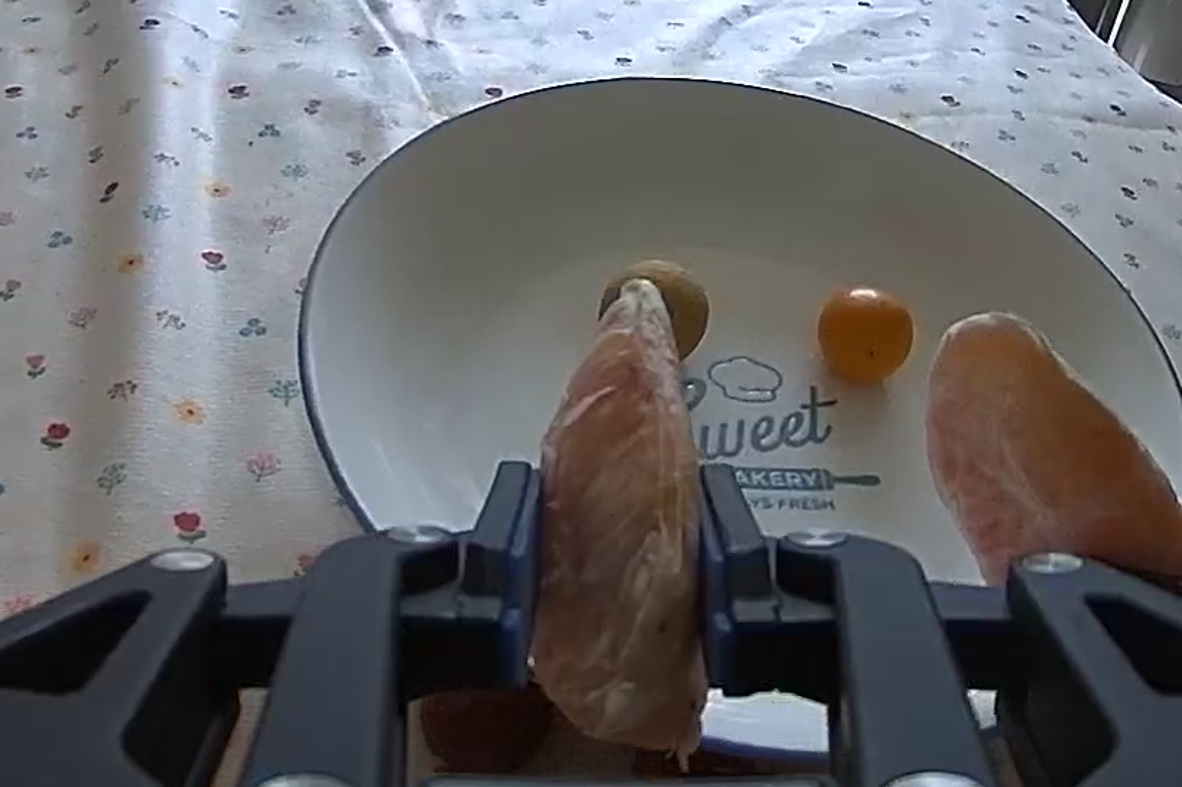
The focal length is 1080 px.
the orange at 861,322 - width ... 2.5cm
